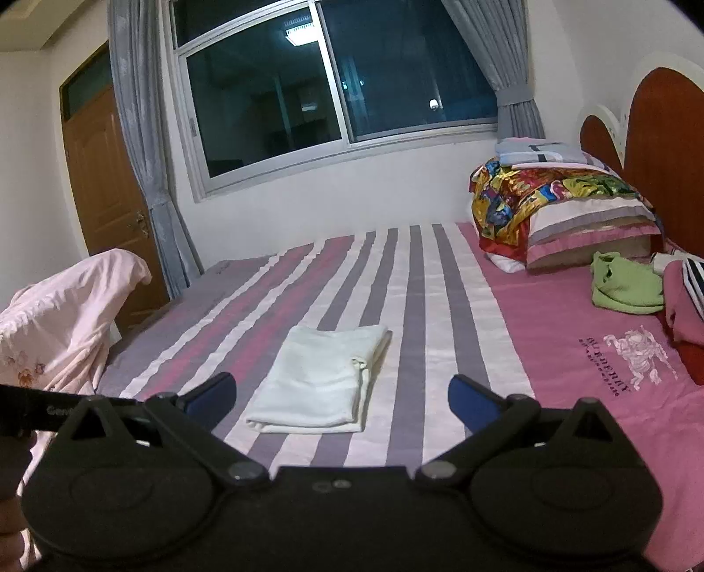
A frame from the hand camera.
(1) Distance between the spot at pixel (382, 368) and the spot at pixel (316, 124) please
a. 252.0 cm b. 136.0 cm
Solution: b
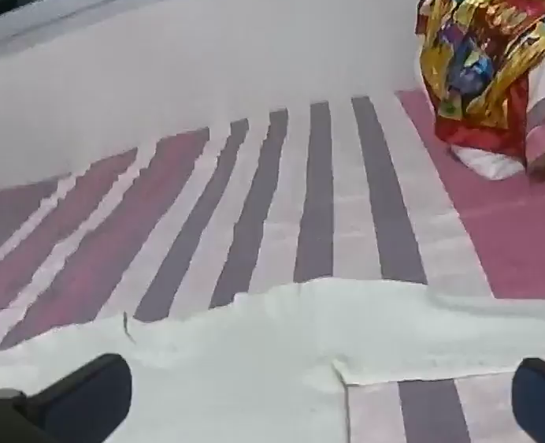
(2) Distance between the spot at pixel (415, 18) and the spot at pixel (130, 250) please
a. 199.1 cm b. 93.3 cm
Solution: b
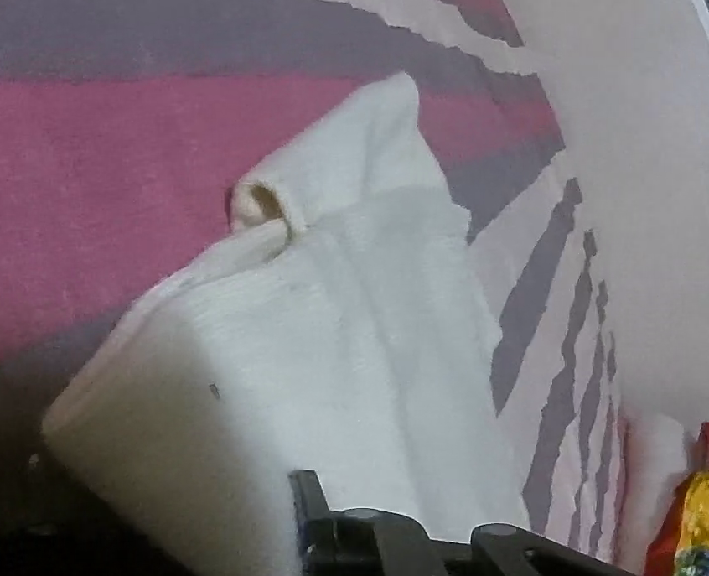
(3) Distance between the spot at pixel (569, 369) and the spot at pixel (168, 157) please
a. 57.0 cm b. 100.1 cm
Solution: a
